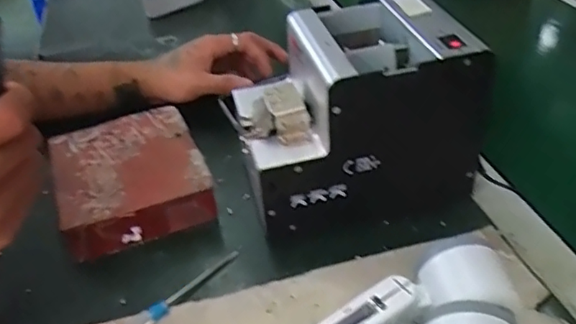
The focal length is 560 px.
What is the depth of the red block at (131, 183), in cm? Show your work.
Edges: (56, 204), (205, 160)
Actual size ≈ 14.5 cm
Size in the image = √((205 − 56)² + (204 − 160)²) = 155 px
Distance from the camera = focal length × actual size / size in the image = 560 × 14.5 / 155 = 52.4 cm
